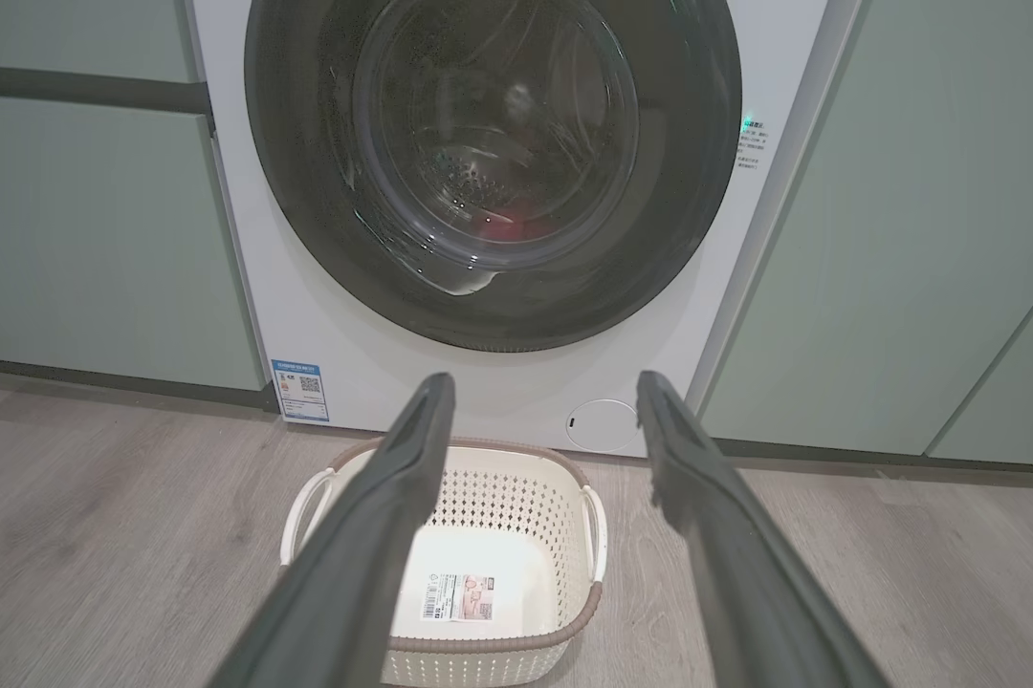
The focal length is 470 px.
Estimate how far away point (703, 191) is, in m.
0.49
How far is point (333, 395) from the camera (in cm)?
71.3
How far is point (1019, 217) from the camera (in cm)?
55.8
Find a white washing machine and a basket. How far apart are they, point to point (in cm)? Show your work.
White washing machine: pixel (500, 154), depth ≈ 53.8 cm
Basket: pixel (513, 533), depth ≈ 63.6 cm
Gap across the image ≈ 47.7 cm
Depth gap = 63.6 − 53.8 = 9.8 cm
Total distance = √(gap across the image² + depth gap²) = √(47.7² + 9.8²) = 48.7 cm
